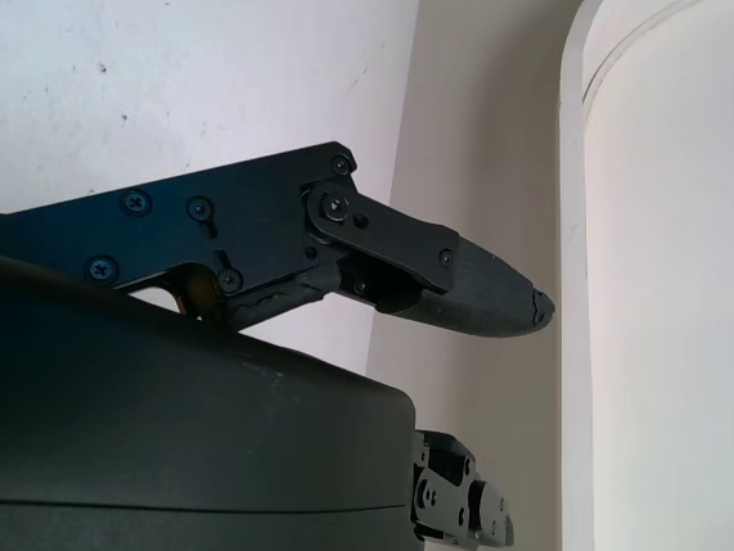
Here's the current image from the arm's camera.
Input: From this vantage point, how far off is the surface at (575, 500)?
Output: Maybe 58.4 cm.
Input: Relative to the surface at (34, 159), how far back does the surface at (728, 55) sit?
Output: It's 64.1 cm deeper.
Input: camera to the surface at (205, 49) distance pls
Output: I'd estimate 33.9 cm.
Input: How far is the surface at (205, 49) away from the surface at (728, 55)?
Output: Around 93.7 cm.
Input: The surface at (579, 181) and the surface at (608, 17): which one is nearer to the camera?
Output: That's the surface at (579, 181).
Input: How far is the surface at (572, 347) from where the picture was taken?
Output: I'd estimate 65.9 cm.
